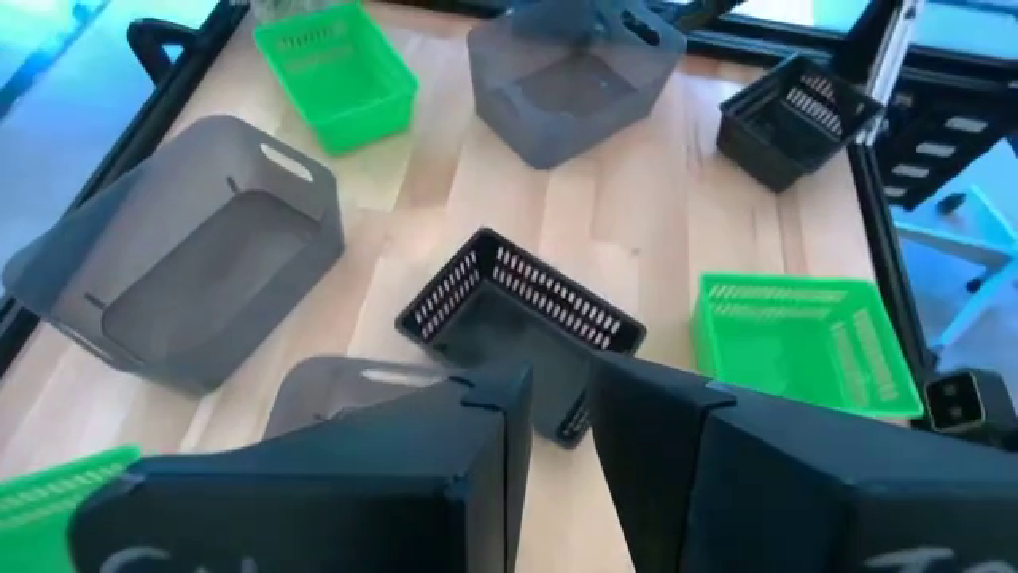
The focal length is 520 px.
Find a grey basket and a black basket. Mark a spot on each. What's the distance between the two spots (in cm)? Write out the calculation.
Grey basket: at (170, 271), depth ≈ 44.2 cm
Black basket: at (800, 112), depth ≈ 61.9 cm
Gap in the image plane ≈ 67.6 cm
Depth gap = 61.9 - 44.2 = 17.7 cm
Total distance = sqrt(gap in the image plane^2 + depth gap^2) = sqrt(67.6^2 + 17.7^2) = 69.9 cm
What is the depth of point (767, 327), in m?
0.462
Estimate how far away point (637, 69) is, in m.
0.601
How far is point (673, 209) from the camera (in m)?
0.534
